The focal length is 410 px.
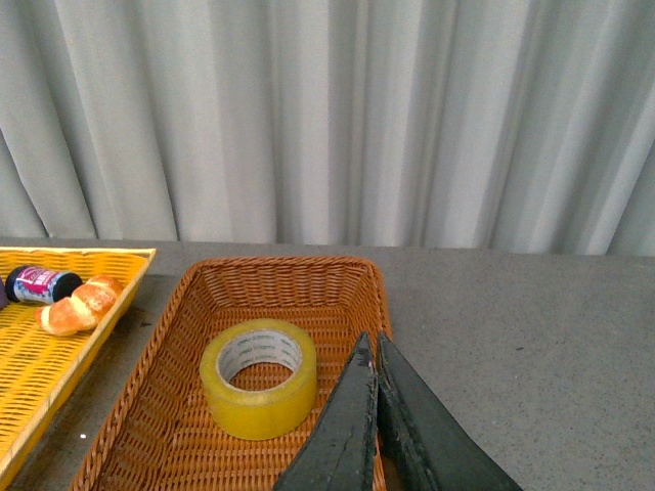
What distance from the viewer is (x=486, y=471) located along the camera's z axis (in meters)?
0.060

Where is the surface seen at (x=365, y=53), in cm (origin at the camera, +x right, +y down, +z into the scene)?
(5.5, -28.6, 59.0)

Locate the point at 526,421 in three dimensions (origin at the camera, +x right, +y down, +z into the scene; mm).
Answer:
(200, 173, 407)

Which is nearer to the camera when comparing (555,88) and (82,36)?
(82,36)

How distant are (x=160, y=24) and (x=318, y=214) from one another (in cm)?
35.8

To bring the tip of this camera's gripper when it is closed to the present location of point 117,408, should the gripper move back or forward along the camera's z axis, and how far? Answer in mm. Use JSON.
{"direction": "forward", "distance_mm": 237}

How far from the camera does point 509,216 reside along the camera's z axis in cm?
71.1

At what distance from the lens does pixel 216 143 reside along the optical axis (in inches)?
24.21

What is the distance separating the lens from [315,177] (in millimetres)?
659

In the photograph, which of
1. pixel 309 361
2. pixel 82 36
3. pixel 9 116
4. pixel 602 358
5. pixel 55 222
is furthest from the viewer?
pixel 55 222

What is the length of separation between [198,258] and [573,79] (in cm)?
62.1

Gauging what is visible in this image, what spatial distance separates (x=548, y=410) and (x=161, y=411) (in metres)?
0.386

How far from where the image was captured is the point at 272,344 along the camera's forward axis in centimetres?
43.4

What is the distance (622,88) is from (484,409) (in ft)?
1.663

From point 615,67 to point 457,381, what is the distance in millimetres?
486

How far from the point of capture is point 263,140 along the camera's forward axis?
630mm

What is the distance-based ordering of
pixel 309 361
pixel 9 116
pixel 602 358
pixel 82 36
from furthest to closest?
pixel 9 116 > pixel 82 36 > pixel 602 358 > pixel 309 361

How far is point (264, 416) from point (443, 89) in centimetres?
52.3

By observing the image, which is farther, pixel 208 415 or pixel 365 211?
pixel 365 211

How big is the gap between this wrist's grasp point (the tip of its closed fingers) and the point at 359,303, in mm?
414

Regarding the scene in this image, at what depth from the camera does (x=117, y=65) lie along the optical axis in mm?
553

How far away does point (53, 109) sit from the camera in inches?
24.04

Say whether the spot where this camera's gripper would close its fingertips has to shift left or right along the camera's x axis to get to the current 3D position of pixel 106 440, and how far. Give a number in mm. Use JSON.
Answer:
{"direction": "left", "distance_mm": 178}

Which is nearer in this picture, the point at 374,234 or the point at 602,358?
the point at 602,358

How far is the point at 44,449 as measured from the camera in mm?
375

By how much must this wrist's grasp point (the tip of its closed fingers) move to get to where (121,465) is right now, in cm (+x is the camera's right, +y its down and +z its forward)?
(-17.0, 14.6, 21.5)

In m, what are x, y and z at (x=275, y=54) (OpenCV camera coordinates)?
(-0.075, -0.283, 0.585)
